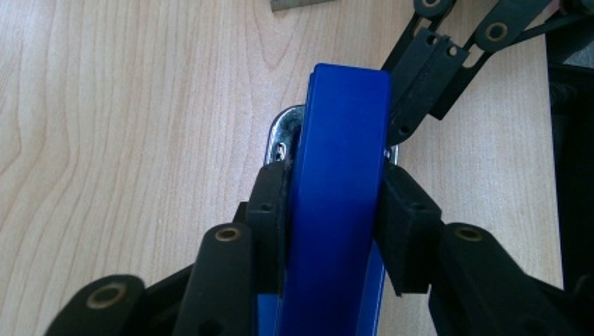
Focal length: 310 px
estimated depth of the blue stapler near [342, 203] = 7.5 cm.
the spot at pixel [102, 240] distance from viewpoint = 13.5 cm.
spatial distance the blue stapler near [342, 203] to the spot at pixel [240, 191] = 7.3 cm.
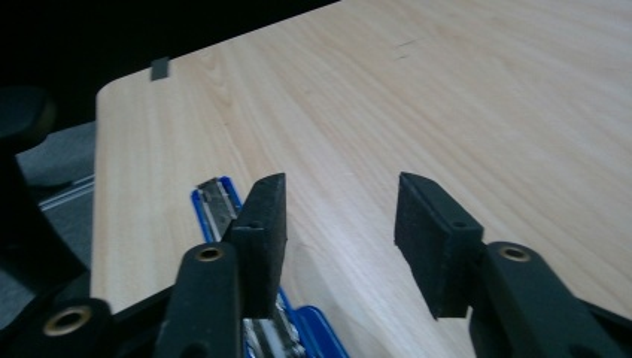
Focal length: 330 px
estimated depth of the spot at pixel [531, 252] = 6.7 cm.
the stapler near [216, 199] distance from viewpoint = 17.8 cm.
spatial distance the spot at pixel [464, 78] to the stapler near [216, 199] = 23.1 cm.
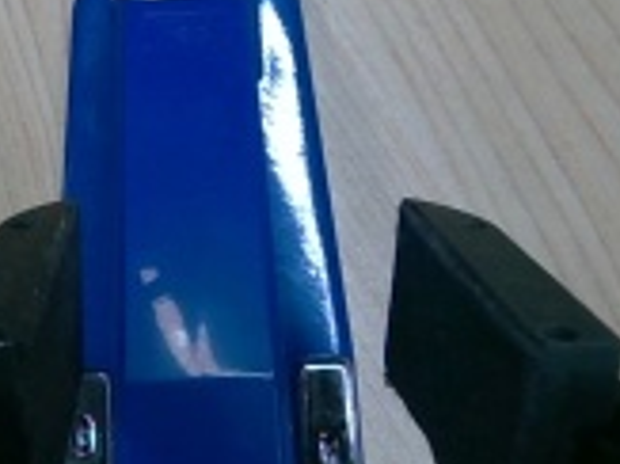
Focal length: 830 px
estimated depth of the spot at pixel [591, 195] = 18.2 cm.
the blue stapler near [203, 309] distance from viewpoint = 12.3 cm.
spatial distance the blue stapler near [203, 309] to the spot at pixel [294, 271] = 3.4 cm.
